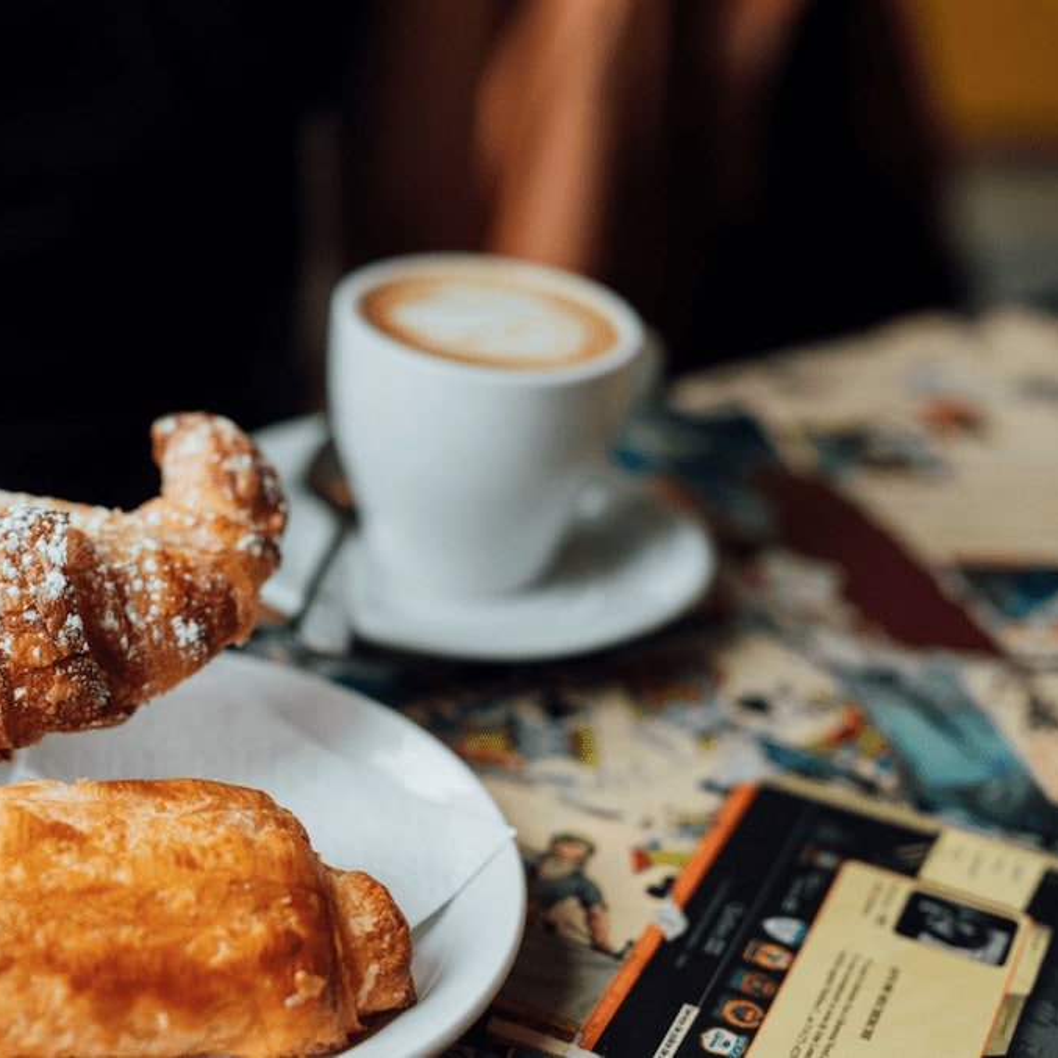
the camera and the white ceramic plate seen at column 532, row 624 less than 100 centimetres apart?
Yep.
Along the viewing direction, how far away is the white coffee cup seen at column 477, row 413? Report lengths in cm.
Its depth is about 60.1 centimetres.
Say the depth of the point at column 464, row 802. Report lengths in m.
About 0.496 metres.
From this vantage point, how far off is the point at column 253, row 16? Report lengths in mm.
It's roughly 796 millimetres from the lens.
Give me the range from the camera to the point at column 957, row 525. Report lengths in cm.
Approximately 71.8 centimetres.
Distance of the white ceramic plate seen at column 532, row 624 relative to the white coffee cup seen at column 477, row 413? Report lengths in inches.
That's roughly 2.5 inches.
